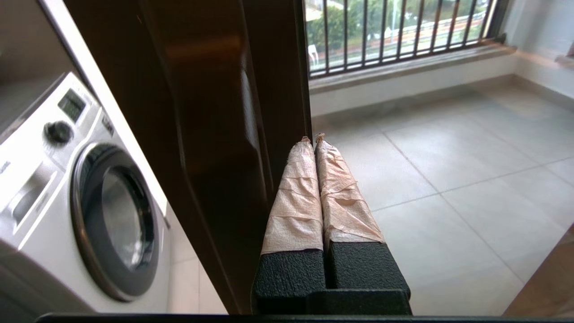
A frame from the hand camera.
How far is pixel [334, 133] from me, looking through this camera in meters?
Pixel [334, 133] sits about 1.70 m away.

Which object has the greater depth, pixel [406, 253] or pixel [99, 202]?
Pixel [406, 253] is further away.

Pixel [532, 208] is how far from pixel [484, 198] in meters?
Around 0.21 m, point to point.

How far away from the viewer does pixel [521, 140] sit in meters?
1.66 m or so.

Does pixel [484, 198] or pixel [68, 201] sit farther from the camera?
It would be pixel [484, 198].

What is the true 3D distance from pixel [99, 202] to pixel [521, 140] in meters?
Somewhere around 2.03 m.

